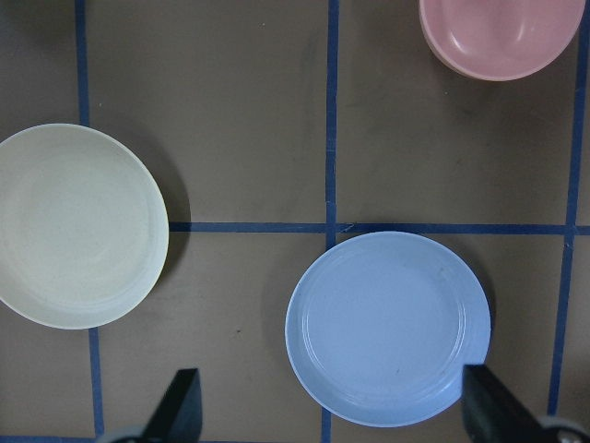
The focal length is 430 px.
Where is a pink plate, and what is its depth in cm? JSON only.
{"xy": [496, 41], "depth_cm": 39.6}
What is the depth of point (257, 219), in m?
0.43
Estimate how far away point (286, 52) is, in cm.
41.4
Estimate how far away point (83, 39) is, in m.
0.42
